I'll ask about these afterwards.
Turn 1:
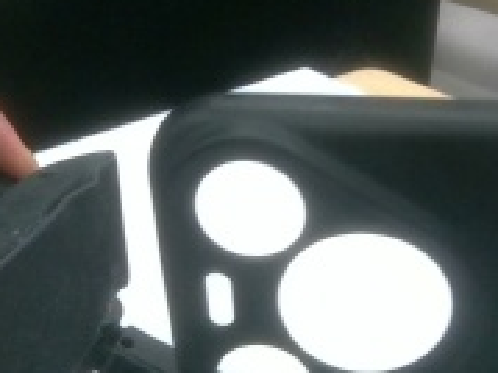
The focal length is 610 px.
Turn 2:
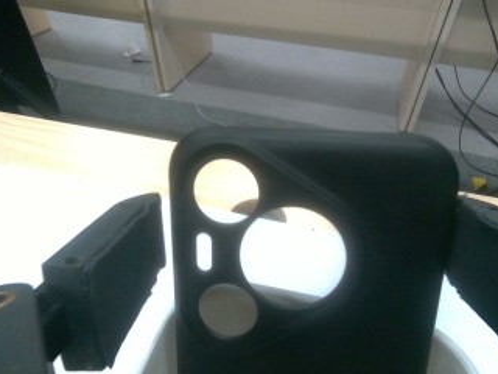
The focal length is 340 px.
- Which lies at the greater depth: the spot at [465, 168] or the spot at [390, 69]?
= spot at [390, 69]
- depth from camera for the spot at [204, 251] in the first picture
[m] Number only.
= 0.085
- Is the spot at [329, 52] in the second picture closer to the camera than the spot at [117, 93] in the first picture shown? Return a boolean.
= false
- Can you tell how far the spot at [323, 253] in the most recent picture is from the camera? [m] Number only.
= 0.239
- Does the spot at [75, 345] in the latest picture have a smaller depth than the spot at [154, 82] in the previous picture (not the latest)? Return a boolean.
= true
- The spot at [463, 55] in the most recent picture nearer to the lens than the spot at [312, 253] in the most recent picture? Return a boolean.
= false
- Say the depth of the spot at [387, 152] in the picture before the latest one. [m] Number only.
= 0.072
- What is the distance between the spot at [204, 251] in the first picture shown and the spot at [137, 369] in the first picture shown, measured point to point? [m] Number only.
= 0.057
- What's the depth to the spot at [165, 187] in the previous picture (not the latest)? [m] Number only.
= 0.085
